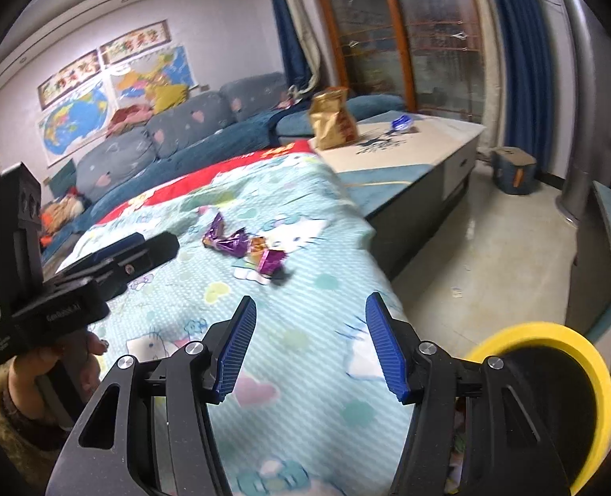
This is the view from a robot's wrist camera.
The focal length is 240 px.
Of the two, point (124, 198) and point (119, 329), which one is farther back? point (124, 198)
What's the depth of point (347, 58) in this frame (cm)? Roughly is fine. 207 centimetres
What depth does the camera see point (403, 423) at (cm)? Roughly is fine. 12 centimetres
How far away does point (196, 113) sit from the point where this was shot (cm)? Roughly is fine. 218 centimetres
